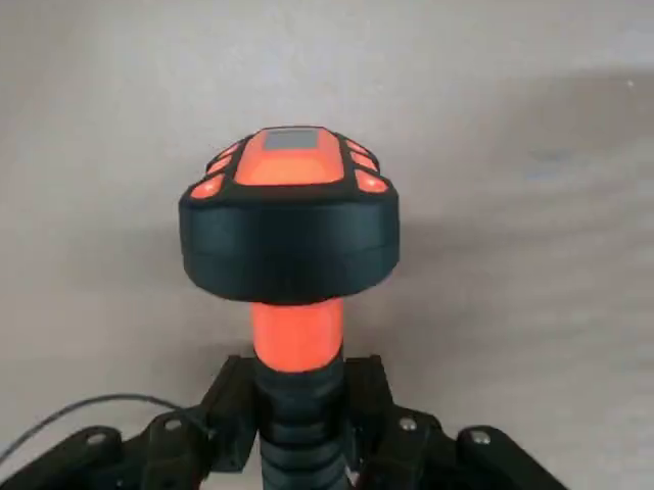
How much distance separates the camera from pixel [254, 119]? In inches, please.
7.5 inches

Is pixel [619, 229] in excess of 4 inches from the lens?
yes

Length of the straight line joining pixel [619, 229] and pixel [572, 299]? In inches, please.
1.8 inches

Report the point-to-point distance between pixel [189, 320] and pixel [504, 278]. In inches, please.
6.8 inches

which one closer to camera, pixel [504, 278] or pixel [206, 85]?
pixel [206, 85]

Camera distance of pixel [189, 320]? In inches, please.
8.3 inches

